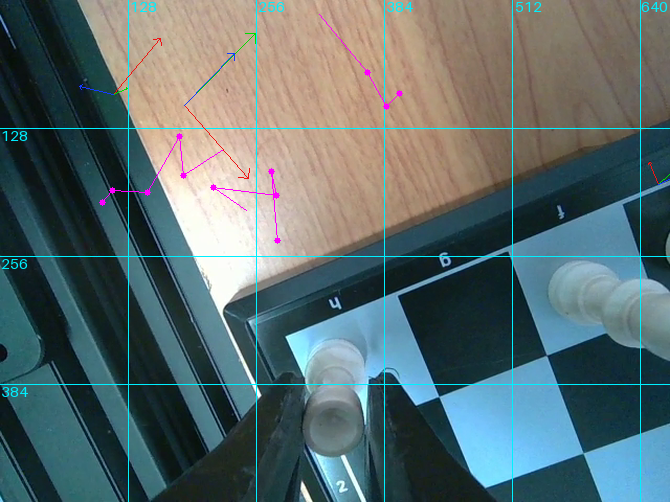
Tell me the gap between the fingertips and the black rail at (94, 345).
approximately 9.2 centimetres
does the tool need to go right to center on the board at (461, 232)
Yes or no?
yes
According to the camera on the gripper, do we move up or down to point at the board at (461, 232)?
up
